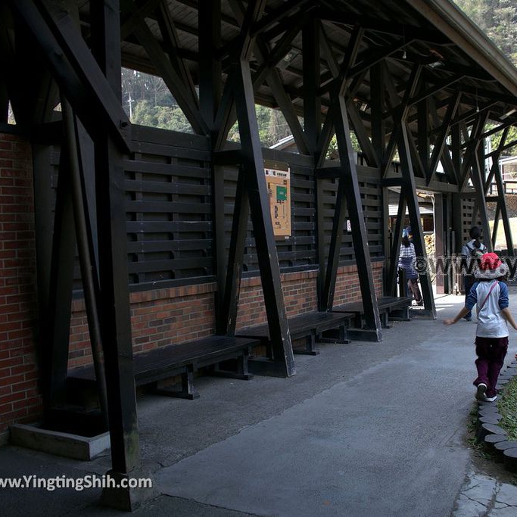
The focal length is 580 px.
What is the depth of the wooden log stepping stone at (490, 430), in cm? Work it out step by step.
Endpoints: (478, 435), (503, 429)
True size ≈ 20.8 cm
Size in the image = √((503 - 478)² + (435 - 429)²) = 26 px
Distance from the camera = focal length × true size / size in the image = 580 × 20.8 / 26 = 464.0 cm
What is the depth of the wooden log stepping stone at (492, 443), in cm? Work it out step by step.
Endpoints: (484, 439), (506, 439)
True size ≈ 17.4 cm
Size in the image = 506 - 484 = 22 px
Distance from the camera = focal length × true size / size in the image = 580 × 17.4 / 22 = 458.7 cm
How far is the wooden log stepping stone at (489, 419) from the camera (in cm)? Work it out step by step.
Endpoints: (477, 418), (499, 421)
True size ≈ 18.4 cm
Size in the image = √((499 - 477)² + (421 - 418)²) = 22 px
Distance from the camera = focal length × true size / size in the image = 580 × 18.4 / 22 = 485.1 cm
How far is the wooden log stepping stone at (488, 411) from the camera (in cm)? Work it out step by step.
Endpoints: (477, 410), (498, 411)
True size ≈ 18.4 cm
Size in the image = √((498 - 477)² + (411 - 410)²) = 21 px
Distance from the camera = focal length × true size / size in the image = 580 × 18.4 / 21 = 508.2 cm
